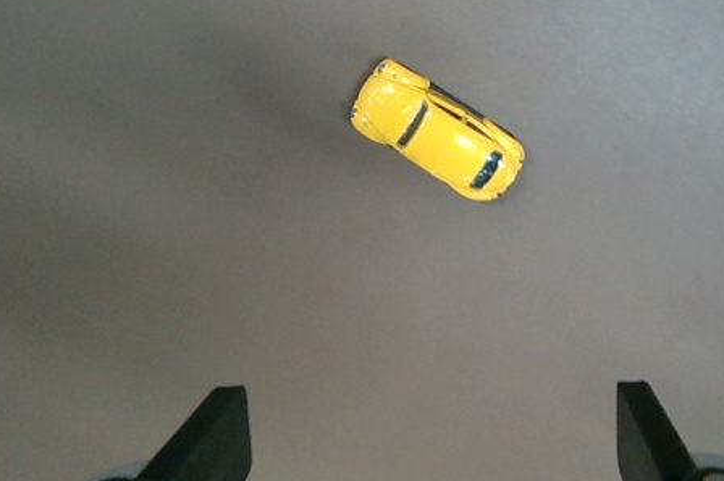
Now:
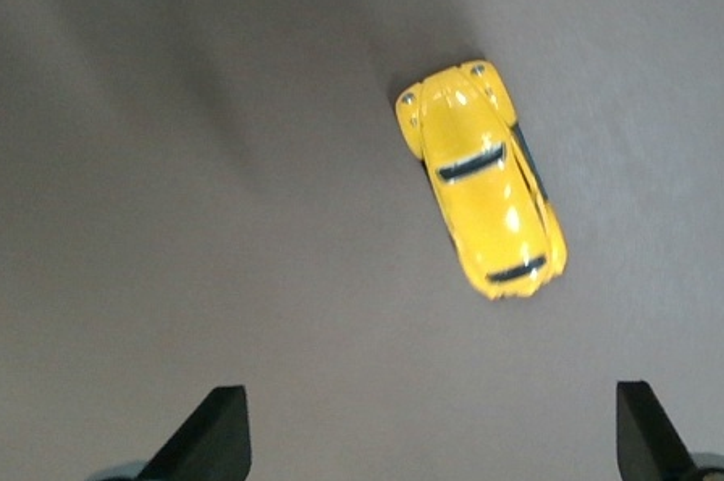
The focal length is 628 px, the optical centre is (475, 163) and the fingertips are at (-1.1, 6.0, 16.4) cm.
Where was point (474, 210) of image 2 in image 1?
[433, 150]
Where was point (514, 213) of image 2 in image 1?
[461, 137]
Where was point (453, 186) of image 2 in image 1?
[410, 145]
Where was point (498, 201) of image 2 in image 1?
[444, 136]
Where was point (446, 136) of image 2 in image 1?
[389, 120]
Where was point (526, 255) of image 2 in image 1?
[487, 156]
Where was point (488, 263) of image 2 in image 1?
[468, 177]
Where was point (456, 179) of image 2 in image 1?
[410, 140]
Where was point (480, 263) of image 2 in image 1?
[463, 181]
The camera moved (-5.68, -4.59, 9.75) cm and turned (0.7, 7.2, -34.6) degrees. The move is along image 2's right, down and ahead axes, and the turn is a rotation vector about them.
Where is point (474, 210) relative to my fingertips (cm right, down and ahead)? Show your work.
Same point in image 1: (433, 150)
Lens distortion: small
Corrected for the turn = (433, 150) rotated by (-0.7, -7.2, 34.6) degrees = (370, 112)
Shift in x = 370 − 474 = -104 px
Pixels from centre = 370 − 475 = -105 px
Depth = (focal length × move right − pixels from centre × move ahead) / shift = (628 × (-5.68) − (-105) × 9.75) / (-104) = (-3567.04 − (-1023.75)) / (-104) = -2543.29 / (-104) = 24.5 cm
Right of the camera = (x − centre x) × depth / focal length = (474 − 475) × 24.5 / 628 = 0.0 cm
Down from the camera = (y − centre y) × depth / focal length = (210 − 163) × 24.5 / 628 = 1.8 cm
From the fingertips = (right, down, depth) − fingertips = (0.0, 1.8, 24.5) − (-1.1, 6.0, 16.4) = (1.1, -4.2, 8.1) cm
Between the fingers? no
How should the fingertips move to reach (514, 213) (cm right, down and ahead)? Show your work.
Same point in image 1: (461, 137)
Lens distortion: small
Corrected for the turn = (461, 137) rotated by (-0.7, -7.2, 34.6) degrees = (401, 117)
Shift in x = 401 − 514 = -113 px
Pixels from centre = 401 − 475 = -74 px
Depth = (focal length × move right − pixels from centre × move ahead) / shift = (628 × (-5.68) − (-74) × 9.75) / (-113) = (-3567.04 − (-721.5)) / (-113) = -2845.54 / (-113) = 25.2 cm
Right of the camera = (x − centre x) × depth / focal length = (514 − 475) × 25.2 / 628 = 1.6 cm
Down from the camera = (y − centre y) × depth / focal length = (213 − 163) × 25.2 / 628 = 2.0 cm
From the fingertips = (right, down, depth) − fingertips = (1.6, 2.0, 25.2) − (-1.1, 6.0, 16.4) = (2.7, -4.0, 8.8) cm
Between the fingers? no
